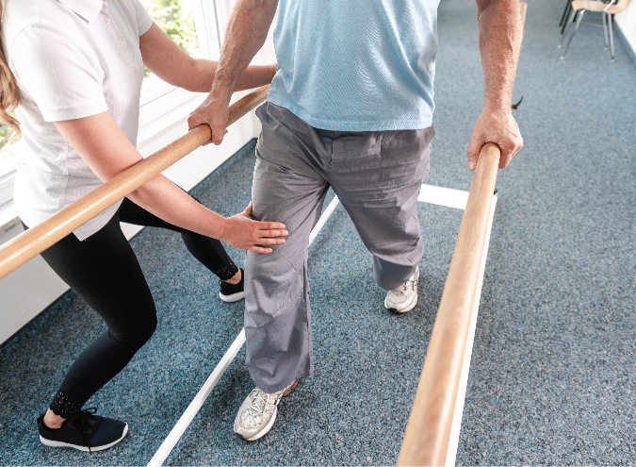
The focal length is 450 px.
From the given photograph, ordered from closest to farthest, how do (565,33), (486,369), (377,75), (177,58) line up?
(377,75) < (177,58) < (486,369) < (565,33)

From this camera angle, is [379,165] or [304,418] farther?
[304,418]

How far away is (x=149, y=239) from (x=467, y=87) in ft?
9.32

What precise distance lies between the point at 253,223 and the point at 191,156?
1416 mm

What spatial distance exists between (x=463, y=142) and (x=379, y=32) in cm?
210

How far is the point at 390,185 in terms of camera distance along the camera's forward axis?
1178 mm

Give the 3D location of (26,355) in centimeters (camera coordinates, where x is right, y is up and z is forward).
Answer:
(-106, -44, 163)

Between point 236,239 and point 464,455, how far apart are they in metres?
0.92

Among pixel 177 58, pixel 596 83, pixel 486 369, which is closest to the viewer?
pixel 177 58

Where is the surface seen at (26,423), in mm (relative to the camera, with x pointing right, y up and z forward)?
(-931, -605, 1431)

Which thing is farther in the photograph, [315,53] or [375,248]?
[375,248]

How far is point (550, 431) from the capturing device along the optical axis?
1.37 m

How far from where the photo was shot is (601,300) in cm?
180

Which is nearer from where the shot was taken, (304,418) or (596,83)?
(304,418)

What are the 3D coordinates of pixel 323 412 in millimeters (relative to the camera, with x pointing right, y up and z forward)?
(18, -572, 1429)

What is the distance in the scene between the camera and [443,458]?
0.45 metres

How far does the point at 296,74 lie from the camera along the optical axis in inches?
41.8

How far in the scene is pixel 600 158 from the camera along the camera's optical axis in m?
2.71

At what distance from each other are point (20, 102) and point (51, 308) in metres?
1.17

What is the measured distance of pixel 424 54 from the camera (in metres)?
1.04

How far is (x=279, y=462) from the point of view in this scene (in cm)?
131

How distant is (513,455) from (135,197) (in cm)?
126

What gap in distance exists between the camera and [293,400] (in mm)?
1469
